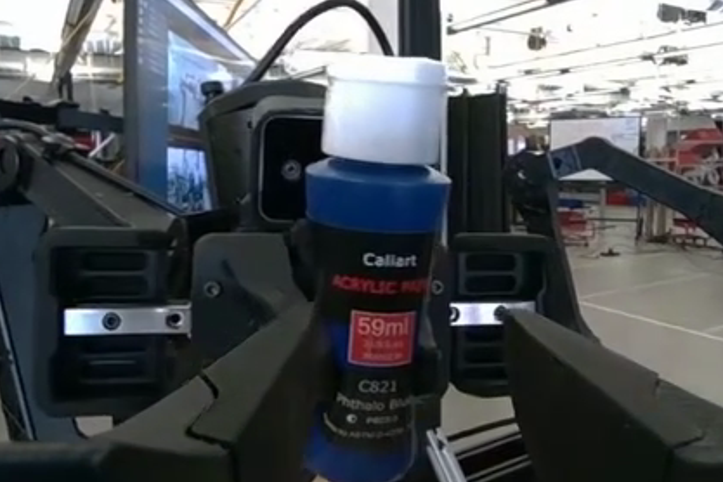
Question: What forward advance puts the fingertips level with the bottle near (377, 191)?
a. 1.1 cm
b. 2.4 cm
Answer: a. 1.1 cm

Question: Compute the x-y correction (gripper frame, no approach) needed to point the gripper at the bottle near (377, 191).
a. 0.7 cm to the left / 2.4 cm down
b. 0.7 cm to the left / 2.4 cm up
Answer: b. 0.7 cm to the left / 2.4 cm up

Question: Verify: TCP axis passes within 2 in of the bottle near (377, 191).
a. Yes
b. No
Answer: a. Yes

